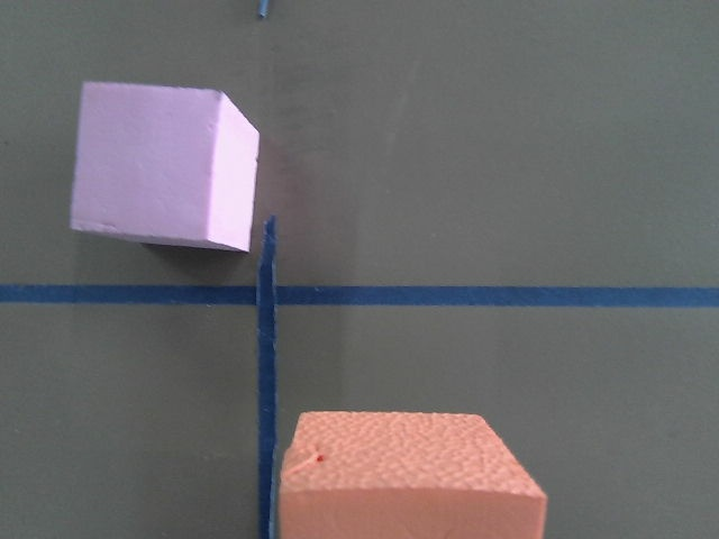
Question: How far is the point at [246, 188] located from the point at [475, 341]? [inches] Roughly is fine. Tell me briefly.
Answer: Estimated: 5 inches.

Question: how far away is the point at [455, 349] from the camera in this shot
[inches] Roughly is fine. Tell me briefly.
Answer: Somewhere near 10 inches.

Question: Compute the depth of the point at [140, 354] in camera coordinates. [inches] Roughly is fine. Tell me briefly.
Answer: About 11 inches.

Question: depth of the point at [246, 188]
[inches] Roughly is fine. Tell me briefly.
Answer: Close to 10 inches.

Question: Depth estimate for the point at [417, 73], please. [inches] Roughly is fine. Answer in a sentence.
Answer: The point at [417, 73] sits about 11 inches away.

